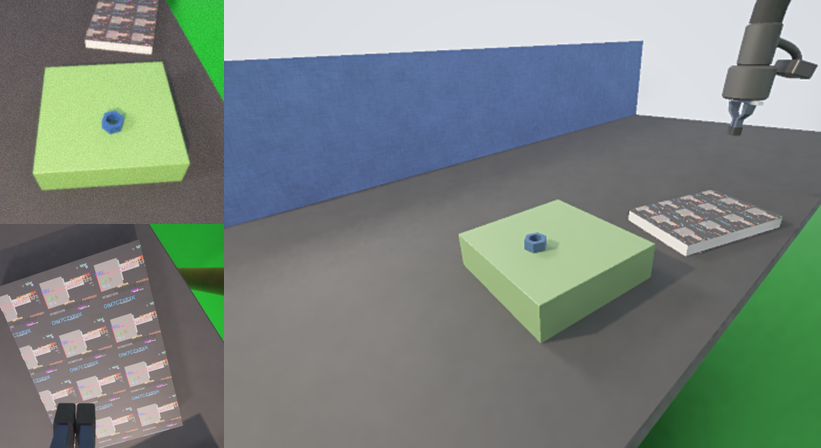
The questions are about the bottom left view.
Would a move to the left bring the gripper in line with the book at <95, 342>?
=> No
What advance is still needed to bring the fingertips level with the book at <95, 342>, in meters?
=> About 0.152 m, forward only.
